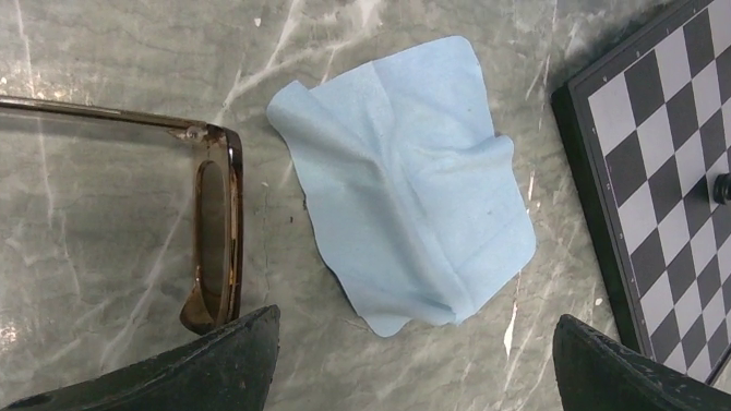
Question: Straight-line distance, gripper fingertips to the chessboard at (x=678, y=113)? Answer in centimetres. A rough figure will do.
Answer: roughly 26 centimeters

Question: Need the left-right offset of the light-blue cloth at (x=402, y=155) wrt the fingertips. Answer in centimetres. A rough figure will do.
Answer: left 1 centimeter

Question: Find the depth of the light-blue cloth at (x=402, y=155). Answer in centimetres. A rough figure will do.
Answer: roughly 21 centimeters

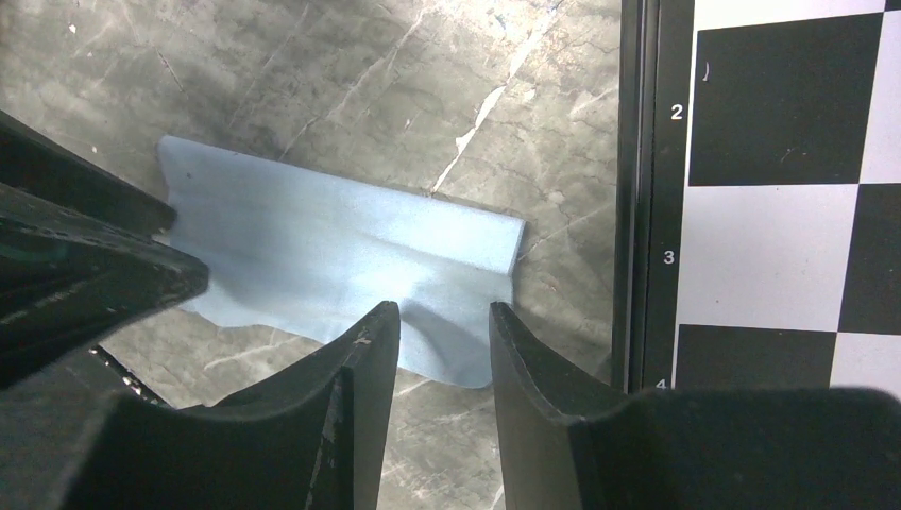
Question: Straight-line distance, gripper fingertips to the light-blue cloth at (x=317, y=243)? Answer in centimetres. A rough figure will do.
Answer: roughly 5 centimeters

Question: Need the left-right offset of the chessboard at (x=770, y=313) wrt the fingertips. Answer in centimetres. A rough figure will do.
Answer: right 8 centimeters

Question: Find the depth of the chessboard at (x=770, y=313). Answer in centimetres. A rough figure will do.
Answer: roughly 11 centimeters

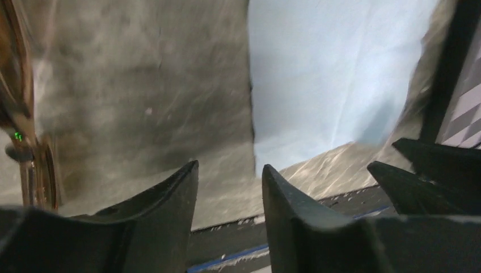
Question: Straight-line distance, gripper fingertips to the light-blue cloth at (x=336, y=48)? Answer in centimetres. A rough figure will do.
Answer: roughly 10 centimeters

